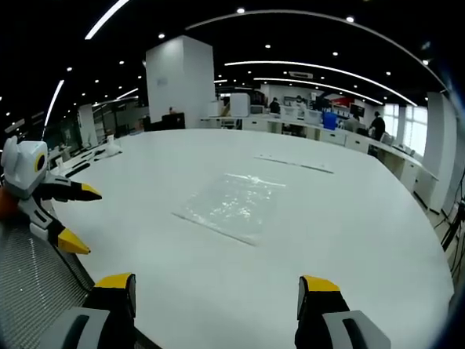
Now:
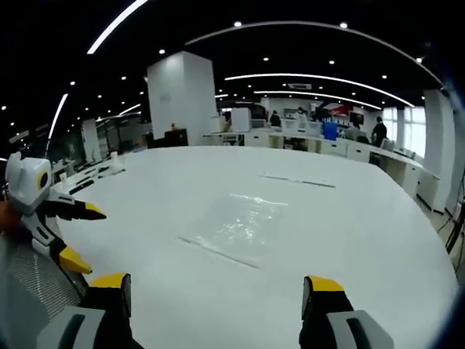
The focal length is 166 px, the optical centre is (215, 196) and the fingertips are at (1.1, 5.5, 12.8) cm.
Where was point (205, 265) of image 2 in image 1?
[201, 242]
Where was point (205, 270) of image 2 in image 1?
[201, 247]
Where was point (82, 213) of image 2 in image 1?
[78, 195]
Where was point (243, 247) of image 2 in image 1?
[240, 225]
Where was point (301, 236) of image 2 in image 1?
[298, 217]
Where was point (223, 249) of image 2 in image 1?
[220, 227]
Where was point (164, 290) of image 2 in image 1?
[159, 269]
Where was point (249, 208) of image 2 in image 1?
[247, 187]
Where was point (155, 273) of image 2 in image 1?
[150, 251]
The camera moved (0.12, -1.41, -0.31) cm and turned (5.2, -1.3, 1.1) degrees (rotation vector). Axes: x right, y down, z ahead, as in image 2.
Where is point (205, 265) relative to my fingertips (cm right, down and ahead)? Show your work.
Match in image 1: (201, 242)
Lens distortion: small
Without the rotation = (201, 242) rotated by (-5.2, 1.3, -1.1) degrees = (205, 259)
Parallax in y = 259 - 265 = -6 px, too small to triangulate
Depth by eye ≈ 23.4 cm
Right of the camera ≈ -1.6 cm
Down from the camera ≈ 10.4 cm
Offset = (right, down, depth) - fingertips = (-1.6, 10.4, 23.4) - (1.1, 5.5, 12.8) = (-2.7, 4.9, 10.6) cm
Between the fingers? no
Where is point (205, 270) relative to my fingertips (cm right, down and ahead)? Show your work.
Match in image 1: (201, 247)
Lens distortion: small
Without the rotation = (201, 247) rotated by (-5.2, 1.3, -1.1) degrees = (206, 264)
Parallax in y = 264 - 270 = -6 px, too small to triangulate
Depth by eye ≈ 22.6 cm
Right of the camera ≈ -1.5 cm
Down from the camera ≈ 10.8 cm
Offset = (right, down, depth) - fingertips = (-1.5, 10.8, 22.6) - (1.1, 5.5, 12.8) = (-2.6, 5.3, 9.8) cm
Between the fingers? no
